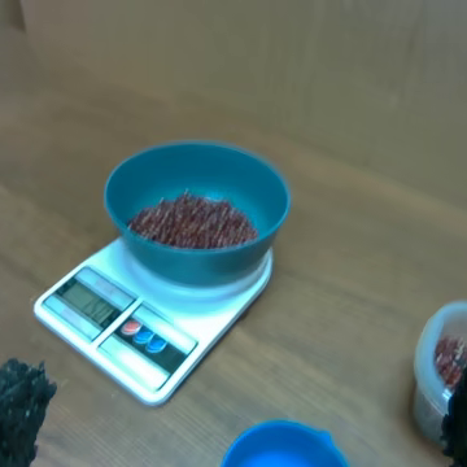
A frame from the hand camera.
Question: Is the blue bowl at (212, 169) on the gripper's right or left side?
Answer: left

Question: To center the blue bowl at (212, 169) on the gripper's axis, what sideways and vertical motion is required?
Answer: left: 48 millimeters / down: 57 millimeters

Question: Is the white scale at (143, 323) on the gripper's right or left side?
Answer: left

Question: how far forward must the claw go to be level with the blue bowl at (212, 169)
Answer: 373 millimeters

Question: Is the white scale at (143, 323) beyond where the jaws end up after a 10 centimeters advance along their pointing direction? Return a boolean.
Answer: true

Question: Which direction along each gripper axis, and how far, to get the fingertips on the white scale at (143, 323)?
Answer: left: 98 millimeters / down: 155 millimeters / forward: 229 millimeters

